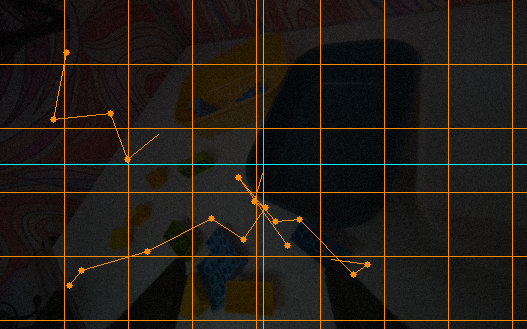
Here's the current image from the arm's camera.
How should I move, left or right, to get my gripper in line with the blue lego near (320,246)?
right
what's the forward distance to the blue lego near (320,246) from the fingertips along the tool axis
9.2 centimeters
